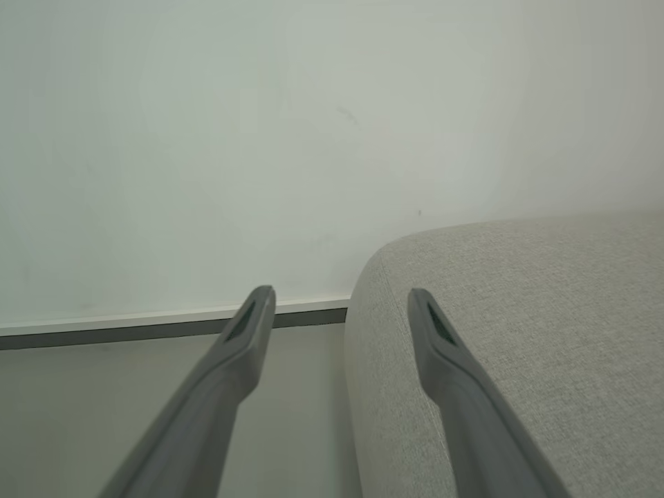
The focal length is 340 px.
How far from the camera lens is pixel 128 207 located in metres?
0.60

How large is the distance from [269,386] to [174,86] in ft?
1.70

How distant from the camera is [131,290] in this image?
0.68 meters

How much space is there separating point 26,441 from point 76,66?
596mm

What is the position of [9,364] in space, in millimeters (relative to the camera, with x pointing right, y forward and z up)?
(-671, 683, -238)

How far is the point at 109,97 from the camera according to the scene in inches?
20.57

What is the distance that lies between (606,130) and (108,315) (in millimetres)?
1021

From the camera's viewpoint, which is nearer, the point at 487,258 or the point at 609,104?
the point at 487,258

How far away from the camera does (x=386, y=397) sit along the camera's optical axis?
254 millimetres

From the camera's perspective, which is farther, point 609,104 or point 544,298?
point 609,104

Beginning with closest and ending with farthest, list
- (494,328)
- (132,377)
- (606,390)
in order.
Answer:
(606,390)
(494,328)
(132,377)

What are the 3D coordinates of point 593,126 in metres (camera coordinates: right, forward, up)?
(0.457, 0.579, 0.216)

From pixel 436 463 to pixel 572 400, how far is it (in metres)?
0.09

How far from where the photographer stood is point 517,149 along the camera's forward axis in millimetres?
597

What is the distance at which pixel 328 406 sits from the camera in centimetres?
57.4

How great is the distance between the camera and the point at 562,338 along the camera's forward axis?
0.708 feet

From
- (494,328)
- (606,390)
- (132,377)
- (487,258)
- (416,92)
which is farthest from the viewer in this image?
(132,377)

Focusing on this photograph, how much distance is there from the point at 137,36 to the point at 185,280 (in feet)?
1.33

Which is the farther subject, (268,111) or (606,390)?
(268,111)

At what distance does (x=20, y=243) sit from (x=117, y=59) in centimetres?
38.7

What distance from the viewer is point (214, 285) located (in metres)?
0.69

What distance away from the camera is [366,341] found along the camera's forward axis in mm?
318

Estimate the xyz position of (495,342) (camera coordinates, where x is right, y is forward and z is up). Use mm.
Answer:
(114, 227, -65)
